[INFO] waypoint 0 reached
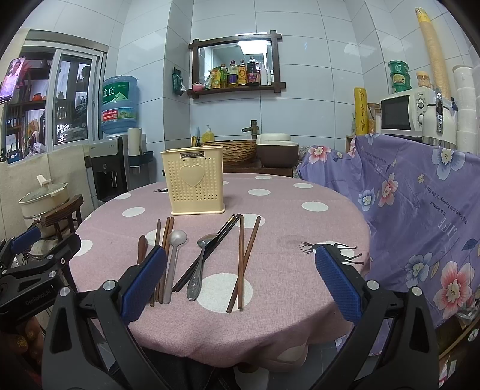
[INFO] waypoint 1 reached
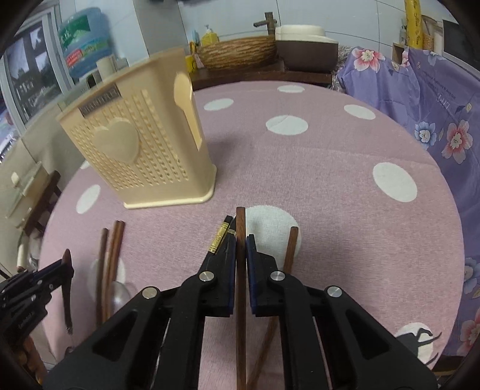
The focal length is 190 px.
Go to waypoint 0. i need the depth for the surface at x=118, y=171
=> 36.1 inches
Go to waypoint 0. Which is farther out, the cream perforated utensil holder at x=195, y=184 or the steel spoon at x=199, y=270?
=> The cream perforated utensil holder
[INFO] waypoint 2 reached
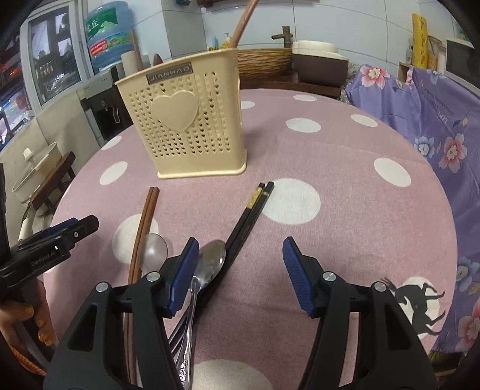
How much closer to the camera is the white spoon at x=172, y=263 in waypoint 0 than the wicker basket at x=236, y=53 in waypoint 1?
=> 12.3 inches
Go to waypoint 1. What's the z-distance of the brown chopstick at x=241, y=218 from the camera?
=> 5.0 inches
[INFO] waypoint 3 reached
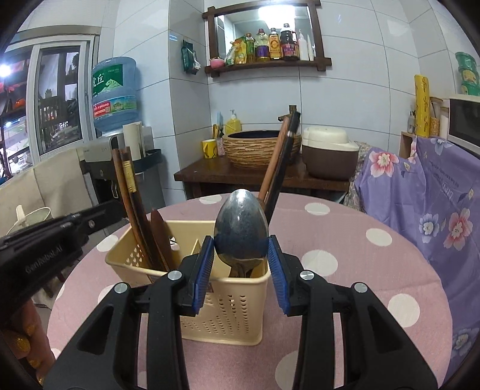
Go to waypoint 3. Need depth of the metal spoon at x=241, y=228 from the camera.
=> 4.5 inches
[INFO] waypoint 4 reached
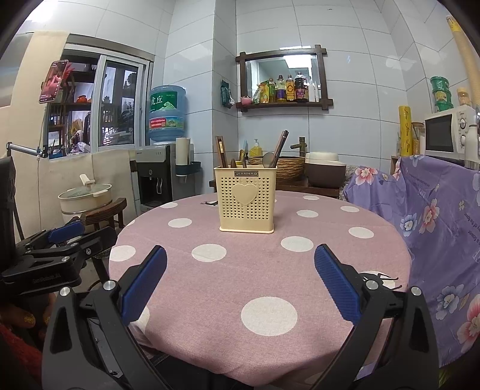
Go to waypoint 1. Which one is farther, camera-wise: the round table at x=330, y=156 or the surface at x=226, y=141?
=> The surface at x=226, y=141
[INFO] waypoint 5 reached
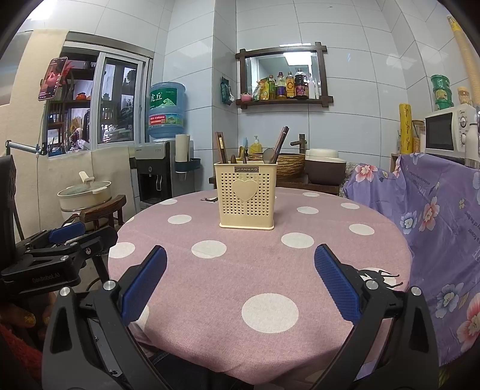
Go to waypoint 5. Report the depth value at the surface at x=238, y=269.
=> 11.2 inches
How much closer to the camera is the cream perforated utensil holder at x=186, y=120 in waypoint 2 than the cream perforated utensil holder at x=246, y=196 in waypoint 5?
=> 8.9 inches
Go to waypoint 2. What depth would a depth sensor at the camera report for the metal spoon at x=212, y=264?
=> 5.6 inches
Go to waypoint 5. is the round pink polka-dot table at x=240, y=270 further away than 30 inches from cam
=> No
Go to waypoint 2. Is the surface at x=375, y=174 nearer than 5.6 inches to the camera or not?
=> No
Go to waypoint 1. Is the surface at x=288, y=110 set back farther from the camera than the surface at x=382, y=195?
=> Yes
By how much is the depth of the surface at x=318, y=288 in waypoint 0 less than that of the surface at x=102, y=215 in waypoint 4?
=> 13.0 inches
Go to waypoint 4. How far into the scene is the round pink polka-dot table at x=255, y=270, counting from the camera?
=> 11.5 inches
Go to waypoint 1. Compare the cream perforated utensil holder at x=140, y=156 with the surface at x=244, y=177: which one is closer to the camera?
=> The cream perforated utensil holder at x=140, y=156
